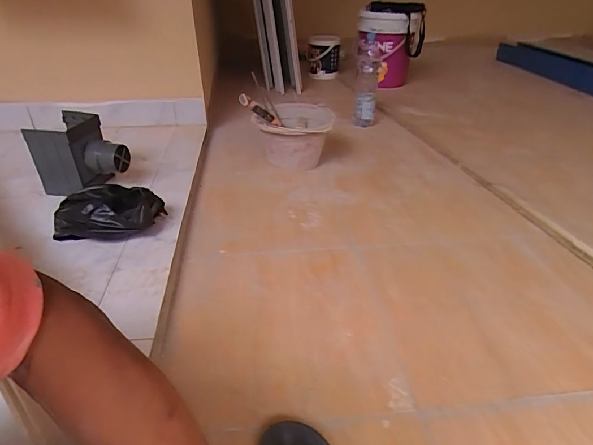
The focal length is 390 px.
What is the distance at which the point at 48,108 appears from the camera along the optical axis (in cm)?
124.8

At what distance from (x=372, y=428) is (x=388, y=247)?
0.408 m

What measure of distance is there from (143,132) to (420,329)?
1038mm

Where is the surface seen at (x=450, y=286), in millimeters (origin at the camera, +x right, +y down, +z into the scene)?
(297, 124, 760)

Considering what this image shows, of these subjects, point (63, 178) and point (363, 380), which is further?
point (63, 178)

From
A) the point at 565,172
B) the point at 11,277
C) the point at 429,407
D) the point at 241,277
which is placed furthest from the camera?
the point at 565,172

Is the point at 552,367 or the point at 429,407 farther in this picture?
the point at 552,367

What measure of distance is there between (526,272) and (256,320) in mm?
562

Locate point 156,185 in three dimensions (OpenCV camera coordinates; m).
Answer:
(-0.359, -0.095, 1.003)

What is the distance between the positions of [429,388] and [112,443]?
1.578 ft

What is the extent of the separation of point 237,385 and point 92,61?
122.0cm

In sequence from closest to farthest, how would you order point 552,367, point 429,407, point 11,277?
point 11,277, point 429,407, point 552,367

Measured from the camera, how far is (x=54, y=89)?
4.463 feet

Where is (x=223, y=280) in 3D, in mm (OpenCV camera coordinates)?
(-150, 120, 804)

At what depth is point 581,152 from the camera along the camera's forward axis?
1207 mm

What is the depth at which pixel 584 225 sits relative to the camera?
0.931m

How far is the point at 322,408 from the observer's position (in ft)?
1.867

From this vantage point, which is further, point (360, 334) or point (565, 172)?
point (565, 172)

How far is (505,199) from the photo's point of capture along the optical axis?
103.6 centimetres

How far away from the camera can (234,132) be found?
1.400 m

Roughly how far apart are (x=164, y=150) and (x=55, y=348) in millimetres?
1015

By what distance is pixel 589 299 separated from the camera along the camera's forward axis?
0.744m

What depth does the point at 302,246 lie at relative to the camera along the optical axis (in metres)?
0.890
